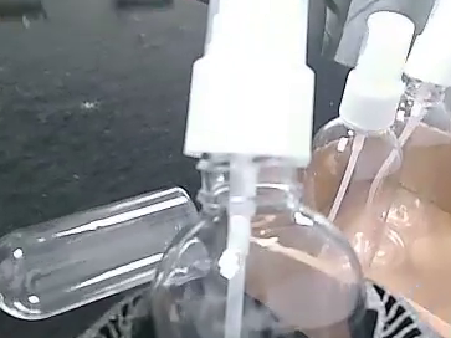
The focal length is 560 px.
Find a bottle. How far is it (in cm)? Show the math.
Pixel: (47, 269)
Opposite edges: (63, 217), (91, 301)
Span in the image = √((91 - 63)² + (301 - 217)²) = 89 px
Physical span ≈ 4.2 cm
Depth = focal length × physical span / span in the image = 560 × 4.2 / 89 = 26.4 cm
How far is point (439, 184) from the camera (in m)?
0.342
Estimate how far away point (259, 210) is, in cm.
11.4
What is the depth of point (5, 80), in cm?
42.1
